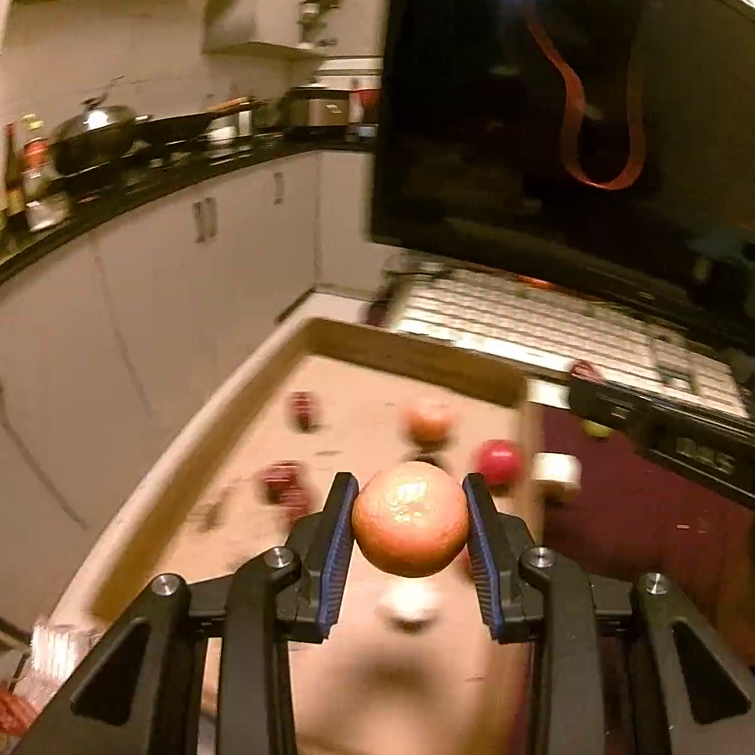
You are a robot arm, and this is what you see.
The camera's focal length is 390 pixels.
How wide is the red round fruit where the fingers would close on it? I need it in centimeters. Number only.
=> 3.3
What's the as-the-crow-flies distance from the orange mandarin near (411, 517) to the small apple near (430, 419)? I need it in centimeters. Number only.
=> 17.8
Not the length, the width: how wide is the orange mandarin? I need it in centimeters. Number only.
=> 3.2
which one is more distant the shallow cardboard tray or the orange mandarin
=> shallow cardboard tray
